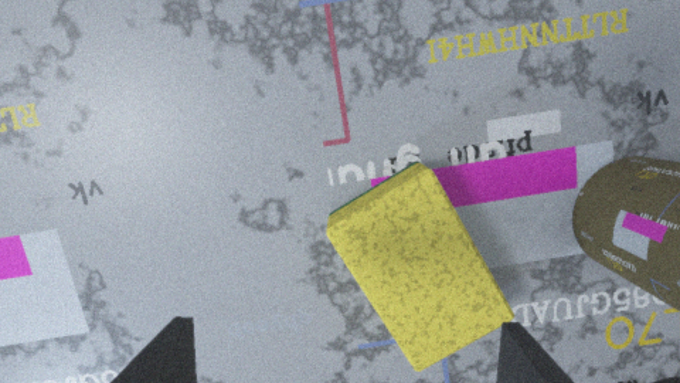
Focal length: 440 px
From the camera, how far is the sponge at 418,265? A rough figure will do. Around 9 in
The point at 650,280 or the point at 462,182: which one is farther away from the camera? The point at 462,182
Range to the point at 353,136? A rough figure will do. Around 10 in
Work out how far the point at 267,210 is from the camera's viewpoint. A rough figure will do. Around 10 in
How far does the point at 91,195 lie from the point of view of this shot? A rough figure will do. Around 10 in
